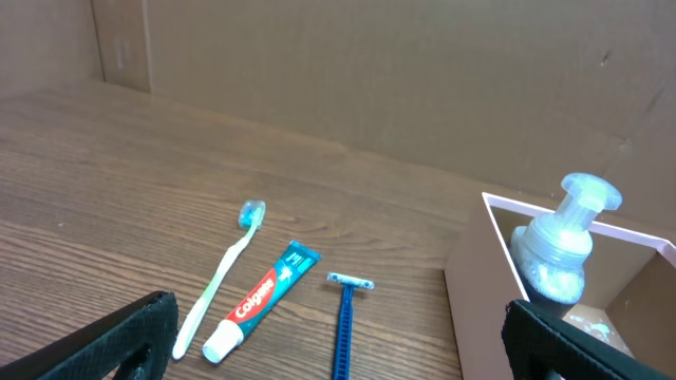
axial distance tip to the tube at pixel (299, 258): 8 inches
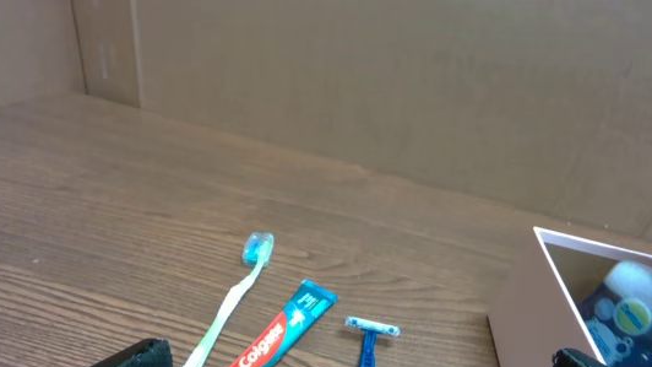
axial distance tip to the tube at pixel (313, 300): 8 inches
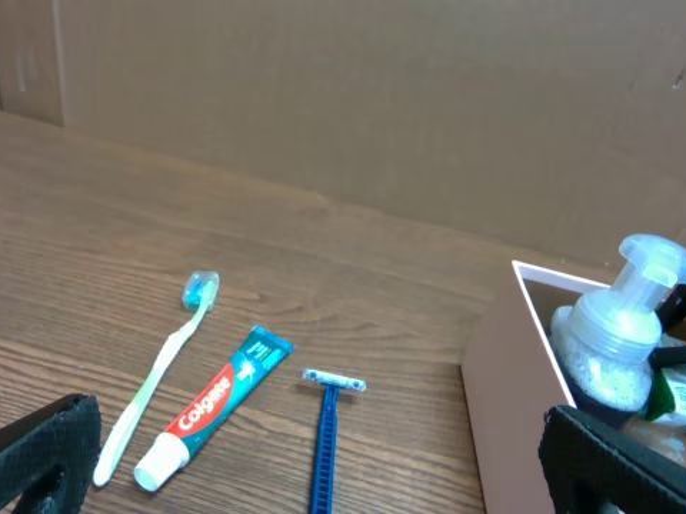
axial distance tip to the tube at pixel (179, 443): 4 inches
